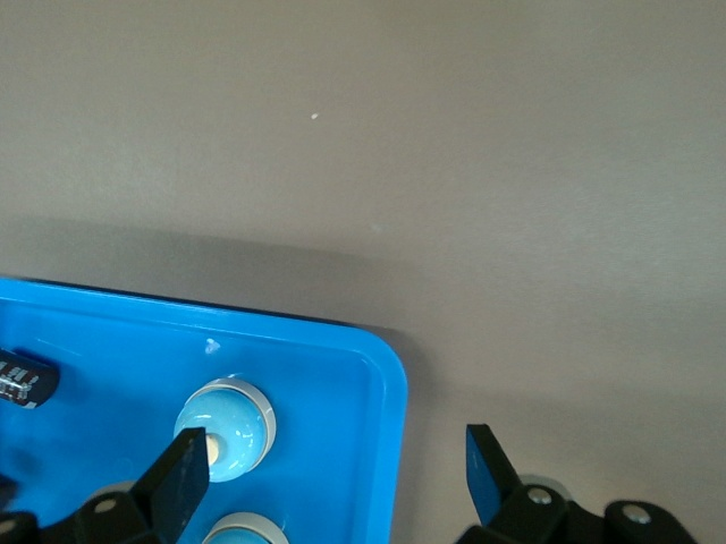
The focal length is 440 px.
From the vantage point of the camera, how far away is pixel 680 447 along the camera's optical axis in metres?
0.271

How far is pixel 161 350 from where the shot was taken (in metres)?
0.305

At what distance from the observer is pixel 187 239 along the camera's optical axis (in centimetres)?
30.0

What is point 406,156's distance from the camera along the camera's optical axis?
27.9cm

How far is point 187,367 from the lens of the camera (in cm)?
30.4

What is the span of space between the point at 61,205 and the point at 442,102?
0.274 metres

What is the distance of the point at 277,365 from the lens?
0.296 metres

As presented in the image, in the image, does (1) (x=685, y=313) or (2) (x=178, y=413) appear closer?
(1) (x=685, y=313)

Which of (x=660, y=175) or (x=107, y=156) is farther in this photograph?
(x=107, y=156)

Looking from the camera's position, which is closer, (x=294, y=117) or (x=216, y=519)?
(x=294, y=117)

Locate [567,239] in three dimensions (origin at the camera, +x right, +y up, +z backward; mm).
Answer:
(125, 21, -271)

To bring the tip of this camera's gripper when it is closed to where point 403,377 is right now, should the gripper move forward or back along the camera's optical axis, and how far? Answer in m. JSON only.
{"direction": "forward", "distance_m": 0.093}

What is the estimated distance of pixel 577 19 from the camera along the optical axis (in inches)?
10.29

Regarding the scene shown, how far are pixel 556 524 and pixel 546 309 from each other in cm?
19.7

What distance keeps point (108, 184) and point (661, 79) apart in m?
0.363

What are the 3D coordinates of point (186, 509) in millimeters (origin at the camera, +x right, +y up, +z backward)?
(-54, -71, -130)

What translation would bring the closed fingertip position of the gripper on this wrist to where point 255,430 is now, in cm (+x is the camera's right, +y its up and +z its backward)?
(-5.8, -3.9, -11.1)

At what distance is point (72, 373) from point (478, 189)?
12.31 inches

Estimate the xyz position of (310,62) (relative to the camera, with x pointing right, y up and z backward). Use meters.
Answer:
(-0.036, 0.136, -0.282)

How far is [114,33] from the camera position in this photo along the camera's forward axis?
29.7cm

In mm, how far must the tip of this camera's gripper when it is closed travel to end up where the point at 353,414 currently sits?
132

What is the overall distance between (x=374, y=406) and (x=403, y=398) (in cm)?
2.7

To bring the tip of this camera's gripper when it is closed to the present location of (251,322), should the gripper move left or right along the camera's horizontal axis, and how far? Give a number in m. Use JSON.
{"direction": "left", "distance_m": 0.058}

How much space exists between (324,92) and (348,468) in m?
0.249

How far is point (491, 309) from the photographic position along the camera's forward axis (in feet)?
0.916
